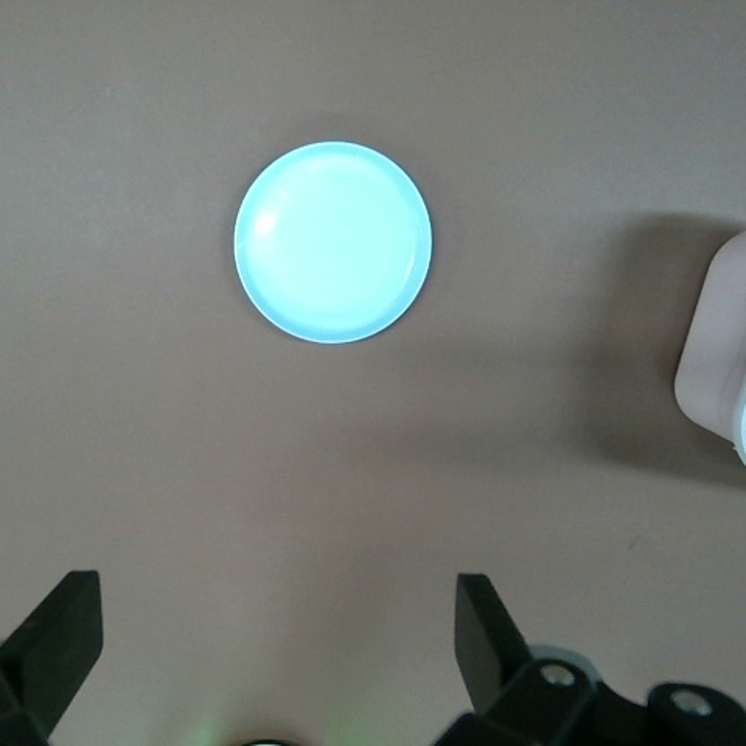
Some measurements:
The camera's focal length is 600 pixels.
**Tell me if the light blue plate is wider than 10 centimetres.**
Yes.

